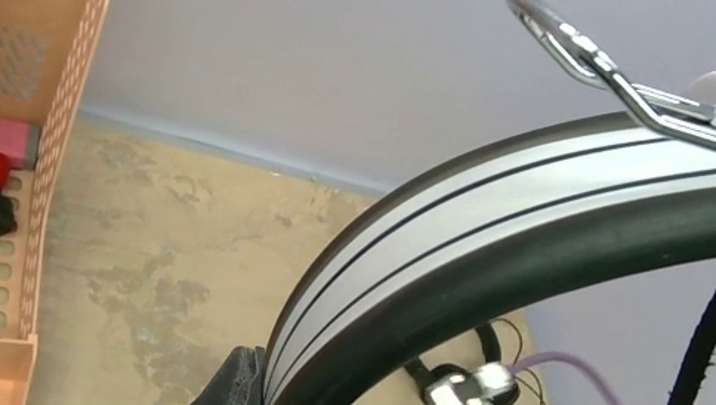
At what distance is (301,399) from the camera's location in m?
0.080

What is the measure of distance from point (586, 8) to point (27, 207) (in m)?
0.597

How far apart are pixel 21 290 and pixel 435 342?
0.558 metres

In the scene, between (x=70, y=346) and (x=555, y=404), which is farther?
(x=555, y=404)

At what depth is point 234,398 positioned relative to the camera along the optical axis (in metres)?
0.102

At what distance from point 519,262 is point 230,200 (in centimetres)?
69.5

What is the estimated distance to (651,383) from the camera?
796mm

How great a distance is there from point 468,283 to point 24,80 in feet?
1.985

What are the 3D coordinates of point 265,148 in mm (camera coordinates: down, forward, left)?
(-67, 803, 118)

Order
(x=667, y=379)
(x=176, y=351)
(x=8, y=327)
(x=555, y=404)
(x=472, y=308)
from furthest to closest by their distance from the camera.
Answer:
(x=555, y=404) → (x=667, y=379) → (x=176, y=351) → (x=8, y=327) → (x=472, y=308)

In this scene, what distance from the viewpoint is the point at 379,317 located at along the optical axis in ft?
0.252

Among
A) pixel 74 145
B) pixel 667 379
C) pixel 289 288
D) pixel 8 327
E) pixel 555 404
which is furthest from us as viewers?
pixel 555 404

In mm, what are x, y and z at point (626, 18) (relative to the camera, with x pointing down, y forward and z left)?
(-195, 715, -285)

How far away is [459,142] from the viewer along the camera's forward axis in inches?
33.76

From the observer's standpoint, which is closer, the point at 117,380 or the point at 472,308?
the point at 472,308

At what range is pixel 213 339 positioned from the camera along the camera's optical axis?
0.638 m

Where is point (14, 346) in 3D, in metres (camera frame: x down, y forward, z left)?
(0.106, 0.445, 0.255)

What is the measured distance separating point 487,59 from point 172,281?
421mm

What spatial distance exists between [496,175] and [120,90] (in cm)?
66.9

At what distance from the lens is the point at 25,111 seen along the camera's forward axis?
1.984 feet

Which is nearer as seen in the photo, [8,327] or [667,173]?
[667,173]

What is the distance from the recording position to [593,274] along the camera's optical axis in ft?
0.233

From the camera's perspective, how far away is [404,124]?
80.7 centimetres
